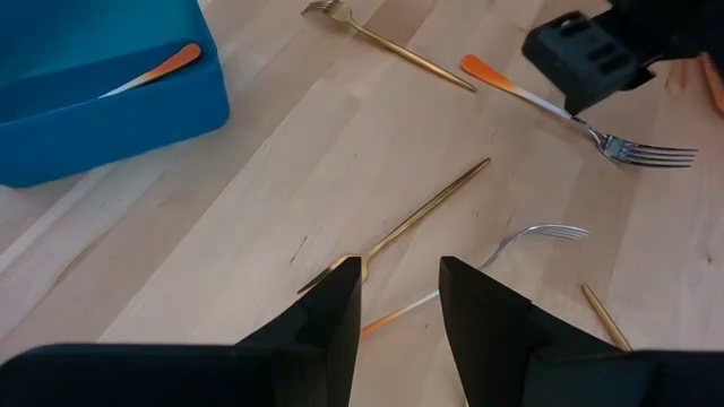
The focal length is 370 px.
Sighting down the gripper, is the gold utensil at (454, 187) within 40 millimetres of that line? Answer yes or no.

no

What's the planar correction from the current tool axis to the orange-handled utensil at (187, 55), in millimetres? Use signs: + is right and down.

[-167, -71]

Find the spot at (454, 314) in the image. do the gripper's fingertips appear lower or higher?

higher

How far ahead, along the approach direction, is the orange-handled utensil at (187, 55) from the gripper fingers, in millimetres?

247

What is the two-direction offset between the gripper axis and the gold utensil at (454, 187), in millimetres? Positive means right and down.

[58, 28]

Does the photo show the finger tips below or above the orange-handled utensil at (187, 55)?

below

